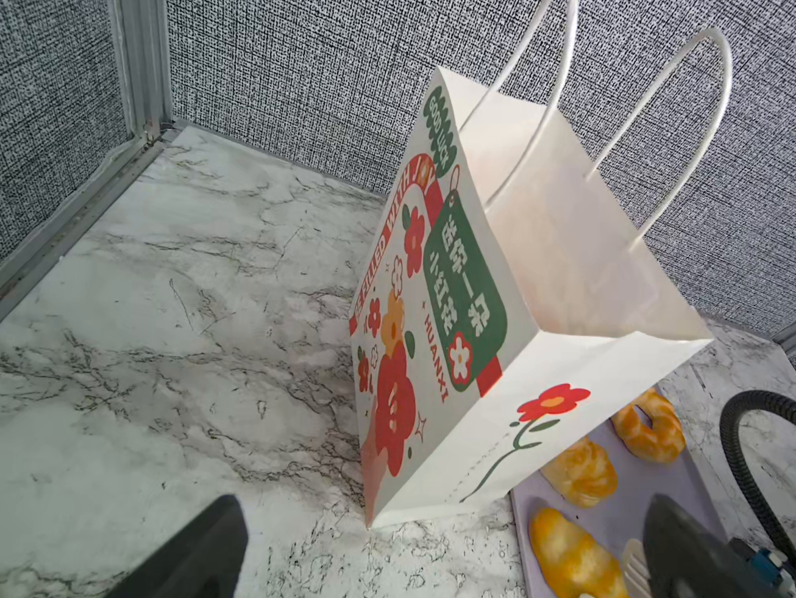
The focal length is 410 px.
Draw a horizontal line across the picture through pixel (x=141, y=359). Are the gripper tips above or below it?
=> Below.
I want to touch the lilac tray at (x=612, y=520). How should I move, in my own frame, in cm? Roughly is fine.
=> 18 cm right / 30 cm down / 21 cm forward.
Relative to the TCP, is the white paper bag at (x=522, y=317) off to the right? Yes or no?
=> Yes.
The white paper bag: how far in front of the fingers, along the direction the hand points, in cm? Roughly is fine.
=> 8 cm.
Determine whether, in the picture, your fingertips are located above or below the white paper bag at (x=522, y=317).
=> Below.
